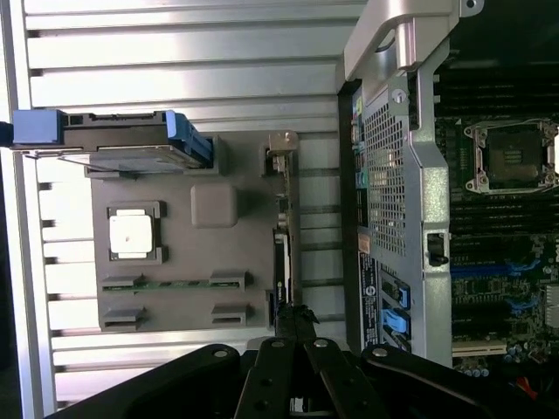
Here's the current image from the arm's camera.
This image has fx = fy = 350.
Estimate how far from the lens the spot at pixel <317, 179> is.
The camera is 37.0 cm from the spot at pixel <317, 179>.
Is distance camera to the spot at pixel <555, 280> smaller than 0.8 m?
Yes
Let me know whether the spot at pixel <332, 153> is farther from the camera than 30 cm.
Yes
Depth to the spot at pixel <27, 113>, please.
Close to 20.3 cm.
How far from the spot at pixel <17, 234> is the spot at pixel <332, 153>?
35.0 cm or so.
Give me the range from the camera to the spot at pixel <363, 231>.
The depth is 33.5 cm.
